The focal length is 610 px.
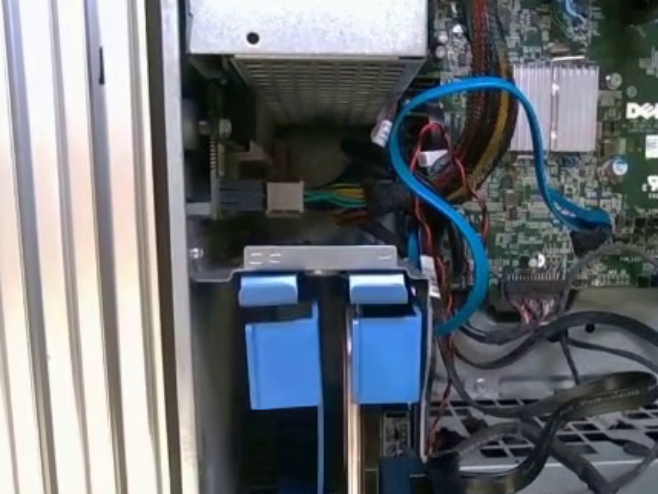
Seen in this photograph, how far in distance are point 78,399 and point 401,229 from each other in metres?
0.197

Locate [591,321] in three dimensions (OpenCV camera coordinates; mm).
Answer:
(142, 40, 318)

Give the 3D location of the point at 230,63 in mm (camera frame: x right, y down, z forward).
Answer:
(-27, -50, 172)

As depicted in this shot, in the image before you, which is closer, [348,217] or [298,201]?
[298,201]

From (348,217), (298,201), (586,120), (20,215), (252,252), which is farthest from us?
(20,215)

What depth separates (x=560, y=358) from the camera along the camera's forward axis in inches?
12.79

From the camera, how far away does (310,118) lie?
0.275 m

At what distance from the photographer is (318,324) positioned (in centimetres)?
18.0

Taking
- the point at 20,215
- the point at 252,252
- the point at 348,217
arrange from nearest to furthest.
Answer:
the point at 252,252, the point at 348,217, the point at 20,215

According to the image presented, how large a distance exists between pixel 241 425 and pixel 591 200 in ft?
0.683

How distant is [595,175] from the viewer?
30.9cm

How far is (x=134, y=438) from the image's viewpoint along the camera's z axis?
328 millimetres

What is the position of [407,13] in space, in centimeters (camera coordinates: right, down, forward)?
(2.1, -6.1, 16.2)

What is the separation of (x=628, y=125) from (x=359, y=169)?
14.3 cm

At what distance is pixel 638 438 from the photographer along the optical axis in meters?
0.263

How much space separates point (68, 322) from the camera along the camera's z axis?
32.4 centimetres

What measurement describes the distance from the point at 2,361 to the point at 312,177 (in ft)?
0.624

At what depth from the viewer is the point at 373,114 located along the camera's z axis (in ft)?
0.854

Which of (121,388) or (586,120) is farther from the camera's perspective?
(121,388)

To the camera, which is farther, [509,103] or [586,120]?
[586,120]

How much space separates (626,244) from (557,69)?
97mm

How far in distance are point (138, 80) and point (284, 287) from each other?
0.640 feet

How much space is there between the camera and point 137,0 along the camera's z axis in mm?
318
